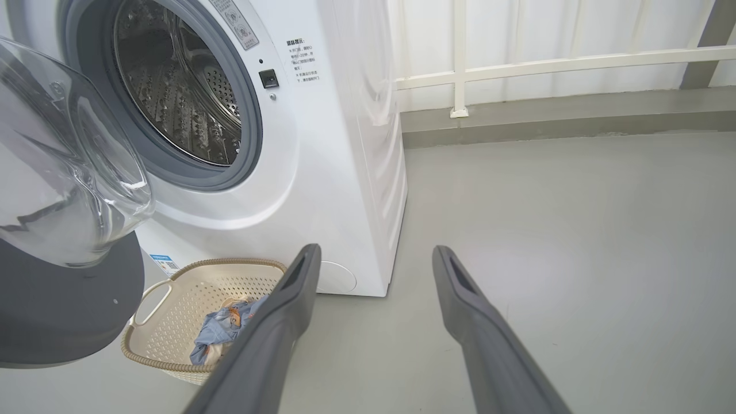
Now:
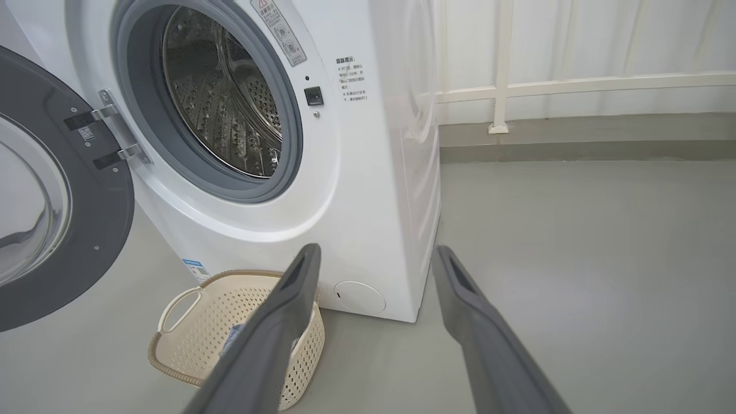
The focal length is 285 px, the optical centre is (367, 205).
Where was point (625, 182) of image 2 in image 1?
[575, 157]
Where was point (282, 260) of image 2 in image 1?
[250, 247]
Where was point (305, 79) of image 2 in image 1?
[259, 62]
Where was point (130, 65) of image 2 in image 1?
[81, 56]
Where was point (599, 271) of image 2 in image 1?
[551, 237]
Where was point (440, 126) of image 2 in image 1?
[403, 113]
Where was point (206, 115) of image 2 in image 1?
[164, 106]
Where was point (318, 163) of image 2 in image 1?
[279, 145]
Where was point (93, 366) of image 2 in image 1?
[65, 370]
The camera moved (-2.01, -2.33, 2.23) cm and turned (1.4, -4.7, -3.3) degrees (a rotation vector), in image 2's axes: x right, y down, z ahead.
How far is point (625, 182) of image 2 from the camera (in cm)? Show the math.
Same point in image 1: (575, 157)
Lens distortion: too large to triangulate
Estimated depth ≈ 82.3 cm
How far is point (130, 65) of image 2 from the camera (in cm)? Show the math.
Same point in image 1: (81, 56)
Lens distortion: too large to triangulate
Estimated depth ≈ 42.1 cm
